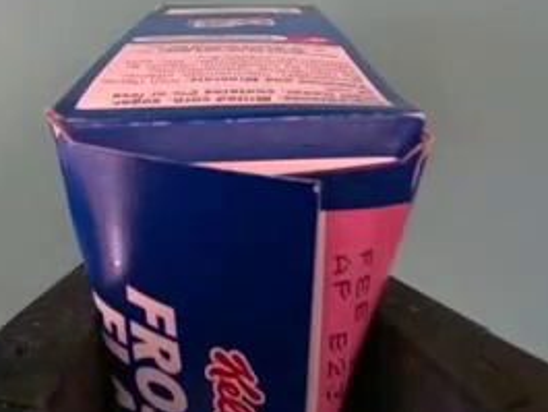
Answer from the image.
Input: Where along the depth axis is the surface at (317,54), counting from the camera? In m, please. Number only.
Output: 0.091
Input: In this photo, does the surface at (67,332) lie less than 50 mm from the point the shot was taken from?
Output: no
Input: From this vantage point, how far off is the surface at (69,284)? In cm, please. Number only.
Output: 8.6
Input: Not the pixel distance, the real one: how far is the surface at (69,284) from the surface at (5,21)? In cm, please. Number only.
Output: 16.5
